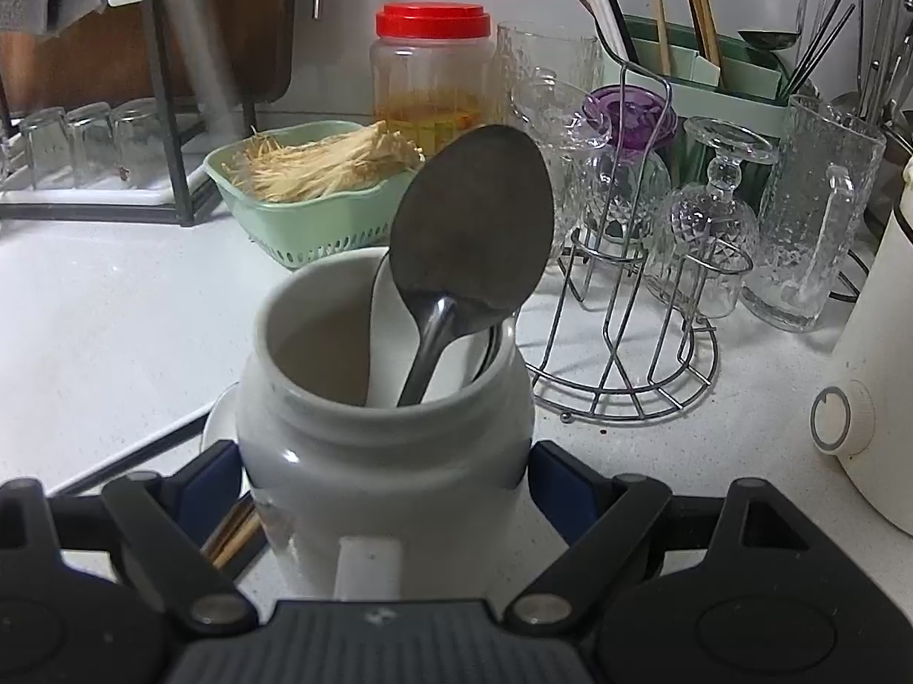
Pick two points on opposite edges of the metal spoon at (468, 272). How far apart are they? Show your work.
True size: about 3.3 cm
Endpoints: (389, 242), (529, 295)
Apparent size = sqrt((529 - 389)^2 + (295 - 242)^2) = 150 px
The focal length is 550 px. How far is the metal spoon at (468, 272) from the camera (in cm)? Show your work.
Depth = focal length * true size / apparent size = 550 * 3.3 / 150 = 12.1 cm
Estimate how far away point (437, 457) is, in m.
0.106
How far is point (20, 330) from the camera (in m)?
0.326
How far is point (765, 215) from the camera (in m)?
0.307
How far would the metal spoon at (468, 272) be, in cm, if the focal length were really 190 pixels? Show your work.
Depth = focal length * true size / apparent size = 190 * 3.3 / 150 = 4.2 cm
